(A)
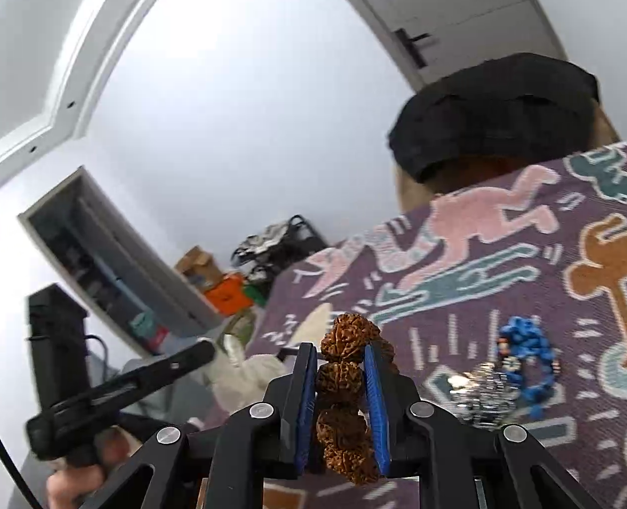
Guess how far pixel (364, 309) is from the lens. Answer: 0.42 m
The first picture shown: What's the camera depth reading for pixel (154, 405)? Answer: 1.36 m
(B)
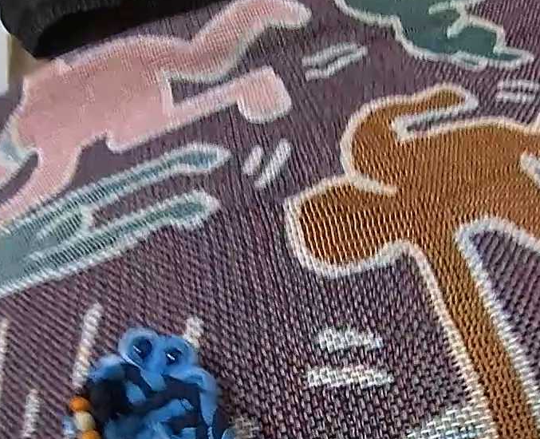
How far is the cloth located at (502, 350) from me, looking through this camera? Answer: 0.13 m
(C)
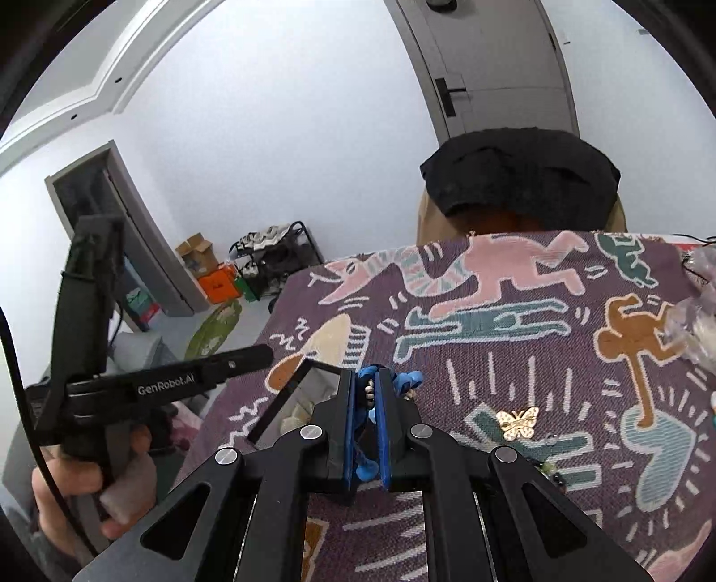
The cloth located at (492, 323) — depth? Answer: 0.31 m
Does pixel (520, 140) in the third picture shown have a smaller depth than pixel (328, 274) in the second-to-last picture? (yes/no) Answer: no
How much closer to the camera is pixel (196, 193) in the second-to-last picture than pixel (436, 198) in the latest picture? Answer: 0.33 m
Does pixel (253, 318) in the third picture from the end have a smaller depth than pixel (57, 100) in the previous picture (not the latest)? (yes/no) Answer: no
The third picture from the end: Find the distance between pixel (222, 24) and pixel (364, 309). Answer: 1.82 m
